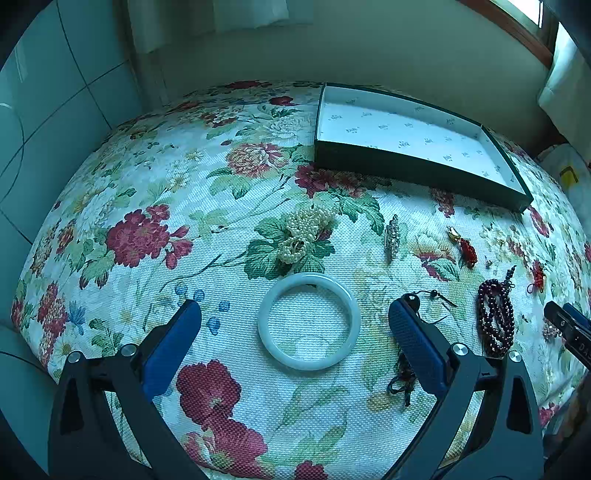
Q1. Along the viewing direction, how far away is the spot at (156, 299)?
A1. 156 mm

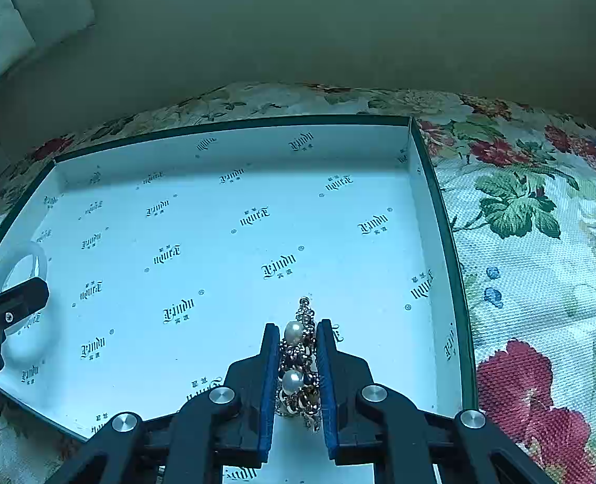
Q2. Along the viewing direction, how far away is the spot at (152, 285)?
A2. 173 mm

